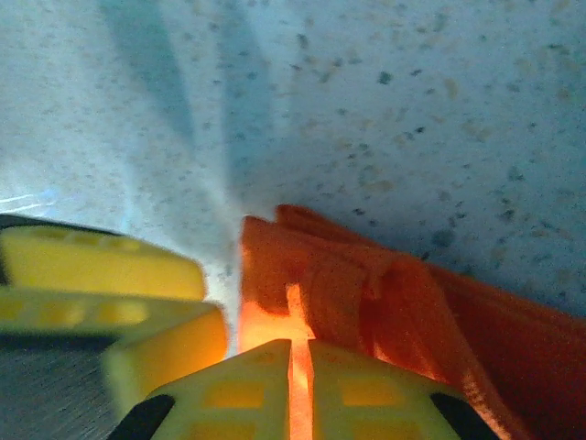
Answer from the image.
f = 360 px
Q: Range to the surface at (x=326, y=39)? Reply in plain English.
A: From where the picture was taken, the surface at (x=326, y=39) is about 3.4 inches away.
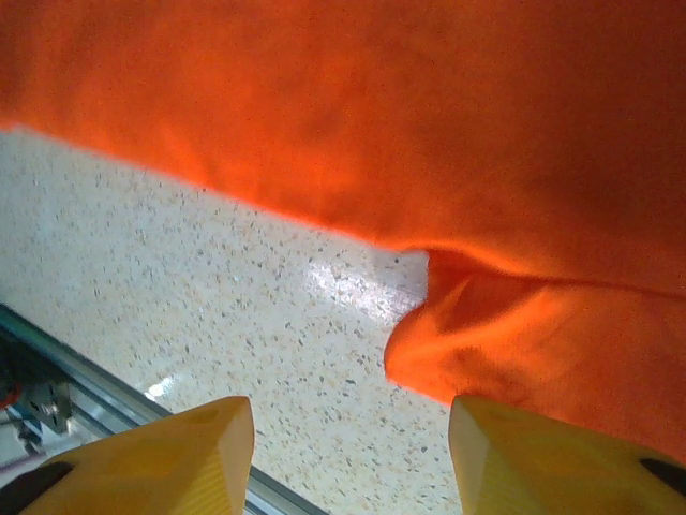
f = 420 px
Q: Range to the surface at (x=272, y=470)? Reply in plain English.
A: From where the picture was taken, the surface at (x=272, y=470) is about 10.4 inches away.
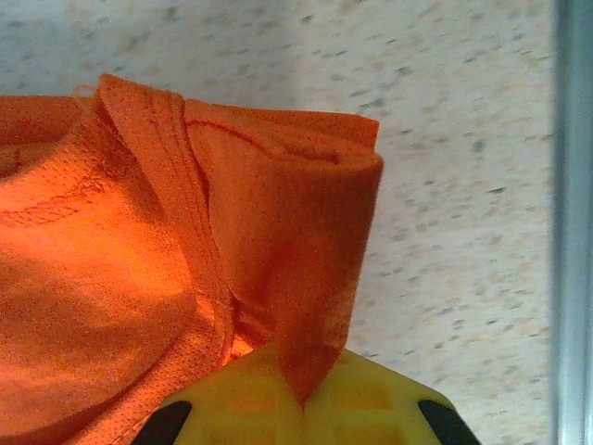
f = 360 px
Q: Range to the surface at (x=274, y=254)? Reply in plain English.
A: From where the picture was taken, the surface at (x=274, y=254) is about 3.1 inches away.
